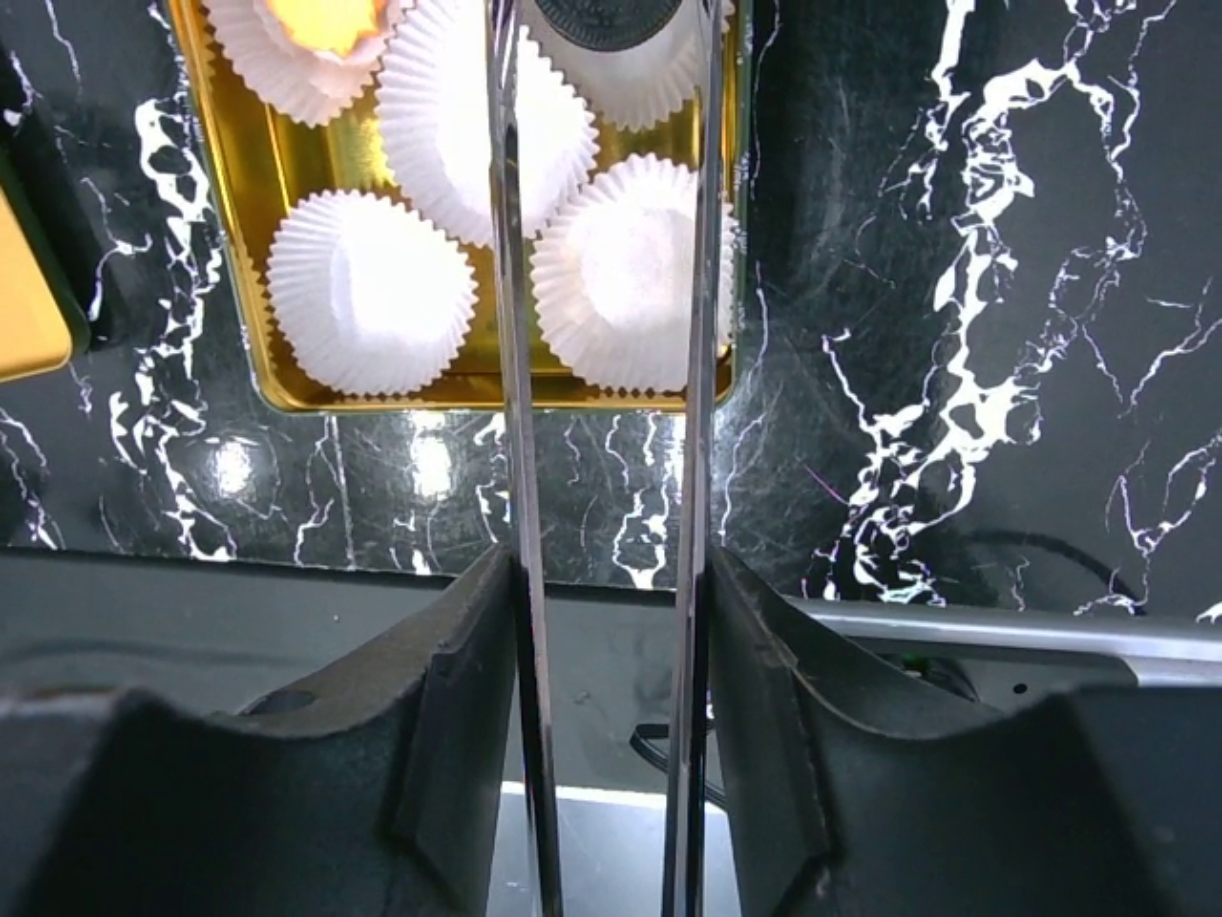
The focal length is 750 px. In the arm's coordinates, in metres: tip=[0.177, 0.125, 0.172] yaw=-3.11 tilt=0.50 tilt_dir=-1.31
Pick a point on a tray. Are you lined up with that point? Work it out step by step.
Tray: at (270, 161)
Spot straight below the gripper: (657, 387)
Gap right in the picture: about -0.136 m
Gap up in the picture: about 0.076 m
Picture right, in the arm's axes = (cos(yaw), sin(yaw)) = (cos(-3.11), sin(-3.11)) = (-1.000, -0.032)
Picture up, in the arm's axes = (-sin(yaw), cos(yaw)) = (0.032, -1.000)
Move = gap right * picture right + gap up * picture up = -0.136 * (-1.000, -0.032) + 0.076 * (0.032, -1.000) = (0.138, -0.072) m
Target = tip + move = (0.177, 0.125) + (0.138, -0.072) = (0.315, 0.053) m
Length of the move = sqrt(0.138^2 + (-0.072)^2) = 0.156 m
Lined up (within 0.02 m)? 0.156 >= 0.02, so no
